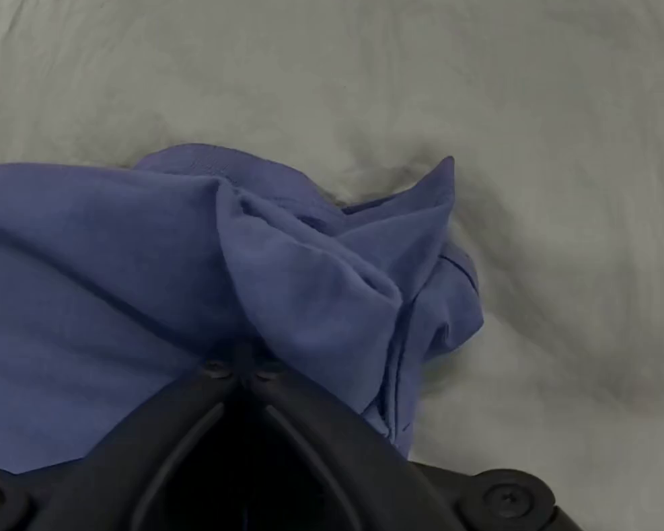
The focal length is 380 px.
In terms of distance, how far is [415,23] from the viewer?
12.1cm

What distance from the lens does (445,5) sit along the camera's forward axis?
118mm

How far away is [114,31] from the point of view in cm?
14.0

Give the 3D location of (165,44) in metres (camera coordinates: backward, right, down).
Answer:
(-0.135, -0.070, -0.095)

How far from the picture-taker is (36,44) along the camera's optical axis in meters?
0.155

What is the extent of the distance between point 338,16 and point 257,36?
33 millimetres

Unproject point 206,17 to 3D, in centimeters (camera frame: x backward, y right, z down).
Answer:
(-13.1, -5.0, -10.4)

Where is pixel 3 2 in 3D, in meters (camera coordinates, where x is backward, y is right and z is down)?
(-0.175, -0.261, -0.207)

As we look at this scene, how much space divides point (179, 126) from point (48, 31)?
136mm

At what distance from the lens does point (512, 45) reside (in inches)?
4.45

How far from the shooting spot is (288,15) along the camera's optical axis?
0.418 feet

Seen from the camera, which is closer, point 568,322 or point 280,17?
point 568,322

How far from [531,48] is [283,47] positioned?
94 millimetres

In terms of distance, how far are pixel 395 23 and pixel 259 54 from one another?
5.5cm

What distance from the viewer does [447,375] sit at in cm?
11.2

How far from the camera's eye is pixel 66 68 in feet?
0.483

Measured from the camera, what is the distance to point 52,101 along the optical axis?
0.150 m

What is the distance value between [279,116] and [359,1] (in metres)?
0.056
